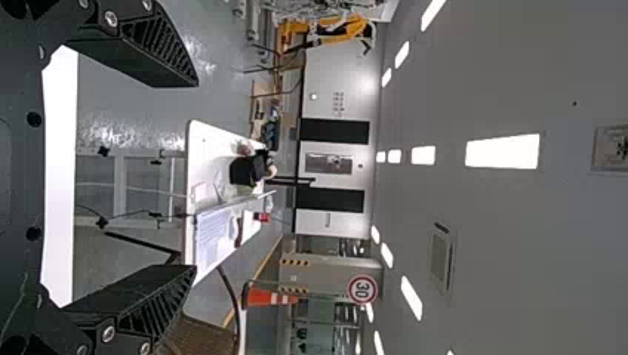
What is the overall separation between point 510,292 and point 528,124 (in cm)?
136.7

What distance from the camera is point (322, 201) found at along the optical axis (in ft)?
32.406

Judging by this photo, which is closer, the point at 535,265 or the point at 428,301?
the point at 535,265

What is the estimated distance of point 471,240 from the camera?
10.989 ft

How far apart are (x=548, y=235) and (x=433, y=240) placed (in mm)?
2304

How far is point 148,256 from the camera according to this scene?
7.052 feet

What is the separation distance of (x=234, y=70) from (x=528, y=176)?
3.097 m

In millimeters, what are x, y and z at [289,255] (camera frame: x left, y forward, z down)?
(635, 8205, 2022)

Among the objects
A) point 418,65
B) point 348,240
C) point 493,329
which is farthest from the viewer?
point 348,240

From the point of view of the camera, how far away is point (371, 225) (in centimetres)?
978.3

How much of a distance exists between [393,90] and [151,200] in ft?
23.894

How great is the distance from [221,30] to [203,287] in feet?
8.771

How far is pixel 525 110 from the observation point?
8.415 ft

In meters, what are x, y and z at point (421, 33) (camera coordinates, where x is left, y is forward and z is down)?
(-1.975, 5.885, -2.651)

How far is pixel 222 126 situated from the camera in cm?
341.4

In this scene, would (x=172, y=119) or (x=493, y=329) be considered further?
(x=493, y=329)

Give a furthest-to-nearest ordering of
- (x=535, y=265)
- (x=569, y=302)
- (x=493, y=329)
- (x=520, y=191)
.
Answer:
1. (x=493, y=329)
2. (x=520, y=191)
3. (x=535, y=265)
4. (x=569, y=302)

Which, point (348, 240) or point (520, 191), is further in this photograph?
point (348, 240)

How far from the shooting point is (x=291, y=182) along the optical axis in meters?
4.986

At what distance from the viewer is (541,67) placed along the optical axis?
239.1cm

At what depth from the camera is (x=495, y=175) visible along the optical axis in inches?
116.68

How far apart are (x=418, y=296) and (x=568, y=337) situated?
3.139 meters

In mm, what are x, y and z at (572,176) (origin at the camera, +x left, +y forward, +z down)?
(-1643, 2020, 3)
